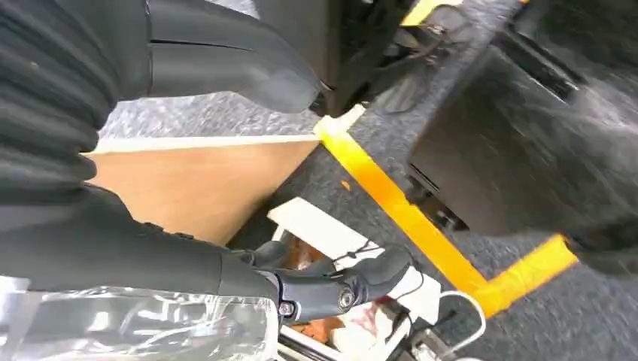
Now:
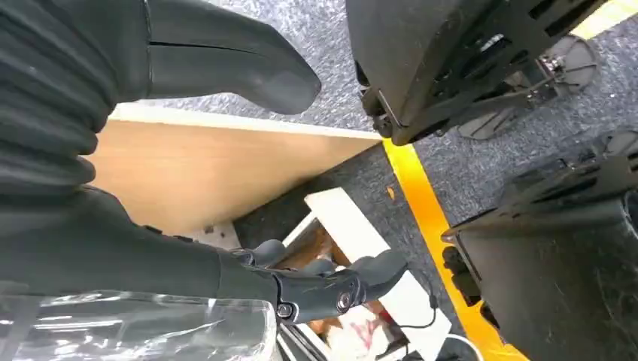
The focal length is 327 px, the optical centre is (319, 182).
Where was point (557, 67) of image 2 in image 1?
[443, 30]
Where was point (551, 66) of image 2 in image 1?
[437, 30]
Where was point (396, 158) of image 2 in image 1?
[339, 151]
